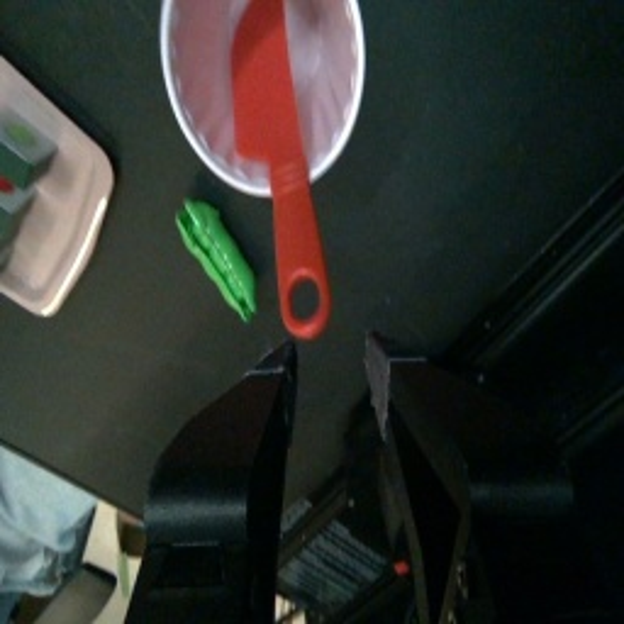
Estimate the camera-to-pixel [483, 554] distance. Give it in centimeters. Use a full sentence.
Looking through the camera, pixel [483, 554] is about 7.0 cm away.
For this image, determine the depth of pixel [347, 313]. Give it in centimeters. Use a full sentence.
Pixel [347, 313] appears at a camera distance of 37.0 cm.
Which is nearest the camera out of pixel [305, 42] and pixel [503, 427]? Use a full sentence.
For pixel [305, 42] versus pixel [503, 427], closer to the camera is pixel [503, 427].
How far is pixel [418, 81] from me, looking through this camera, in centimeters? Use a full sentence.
The distance from the camera to pixel [418, 81] is 28.7 cm.
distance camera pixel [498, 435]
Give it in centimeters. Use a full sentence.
The range from the camera to pixel [498, 435] is 7.9 cm.
